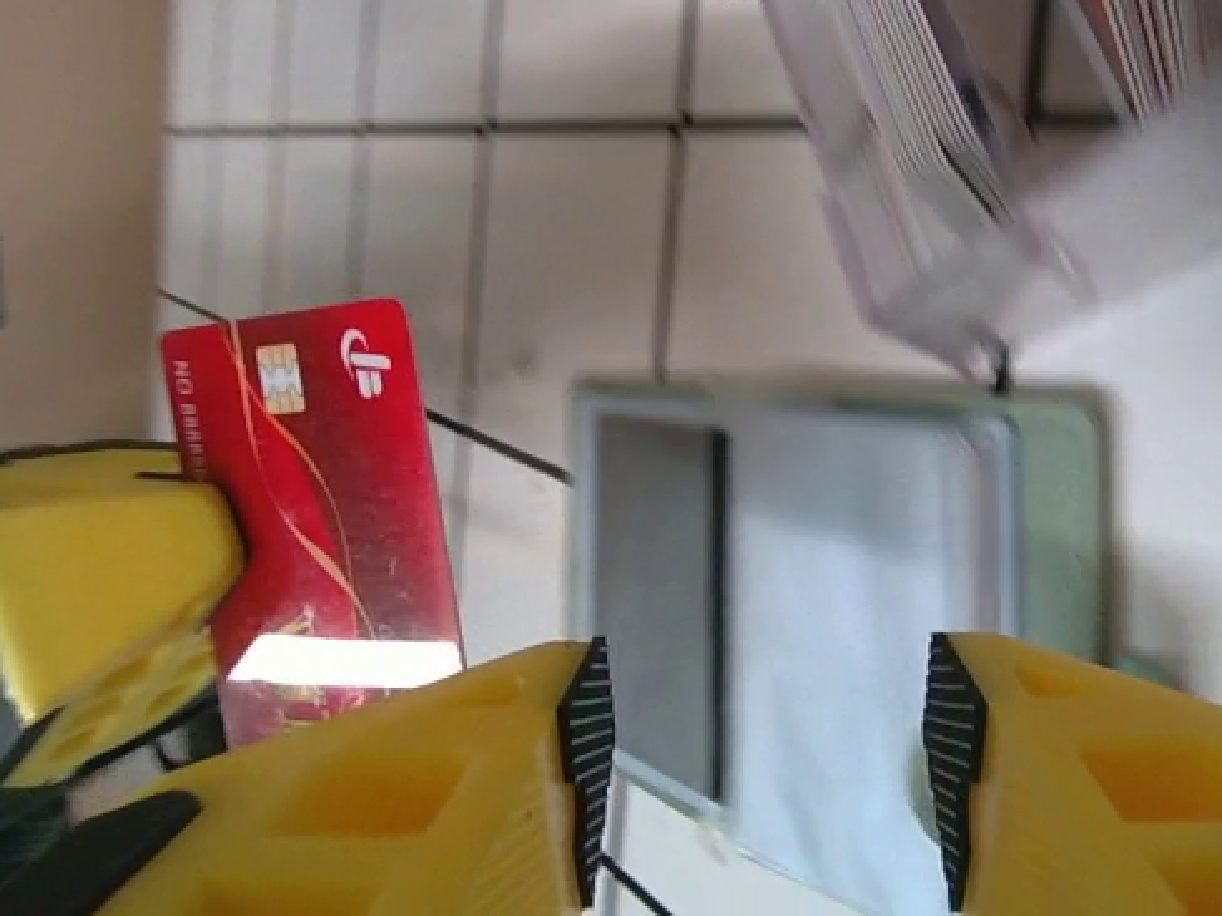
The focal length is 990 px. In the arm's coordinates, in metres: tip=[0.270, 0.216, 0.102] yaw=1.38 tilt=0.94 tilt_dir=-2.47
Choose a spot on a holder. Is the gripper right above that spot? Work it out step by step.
Holder: at (824, 591)
Going straight down, the gripper lands at: (1191, 568)
Error right in the picture ~ -0.076 m
Error up in the picture ~ -0.012 m
Picture right, in the arm's axes = (cos(yaw), sin(yaw)) = (cos(1.38), sin(1.38)) = (0.190, 0.982)
Picture up, in the arm's axes = (-sin(yaw), cos(yaw)) = (-0.982, 0.190)
Move = error right * picture right + error up * picture up = -0.076 * (0.190, 0.982) + (-0.012) * (-0.982, 0.190) = (-0.003, -0.077) m
Goal = tip + move = (0.270, 0.216) + (-0.003, -0.077) = (0.267, 0.139) m
Length of the move = sqrt((-0.003)**2 + (-0.077)**2) = 0.077 m
Lined up (within 0.02 m)? 0.077 >= 0.02, so no
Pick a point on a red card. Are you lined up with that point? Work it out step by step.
Red card: at (324, 493)
Going straight down, the gripper lands at: (1191, 568)
Error right in the picture ~ -0.091 m
Error up in the picture ~ 0.015 m
Picture right, in the arm's axes = (cos(yaw), sin(yaw)) = (cos(1.38), sin(1.38)) = (0.190, 0.982)
Picture up, in the arm's axes = (-sin(yaw), cos(yaw)) = (-0.982, 0.190)
Move = error right * picture right + error up * picture up = -0.091 * (0.190, 0.982) + 0.015 * (-0.982, 0.190) = (-0.032, -0.087) m
Goal = tip + move = (0.270, 0.216) + (-0.032, -0.087) = (0.238, 0.129) m
Length of the move = sqrt((-0.032)**2 + (-0.087)**2) = 0.093 m
Lined up (within 0.02 m)? 0.093 >= 0.02, so no
